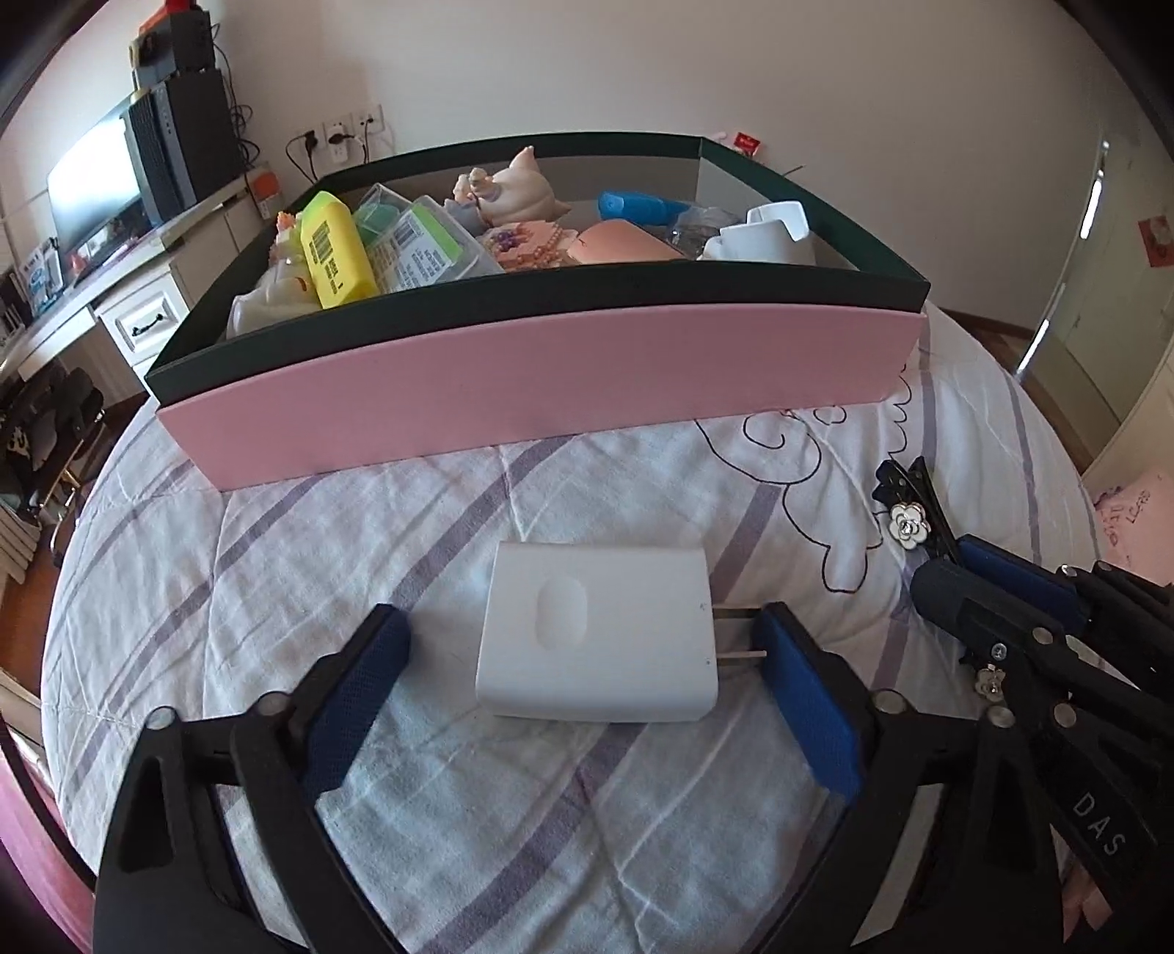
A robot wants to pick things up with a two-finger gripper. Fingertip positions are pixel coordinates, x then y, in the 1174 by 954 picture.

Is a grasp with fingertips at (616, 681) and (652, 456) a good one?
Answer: No

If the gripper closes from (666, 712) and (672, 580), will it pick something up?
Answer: No

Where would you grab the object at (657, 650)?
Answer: [[449, 638], [743, 639]]

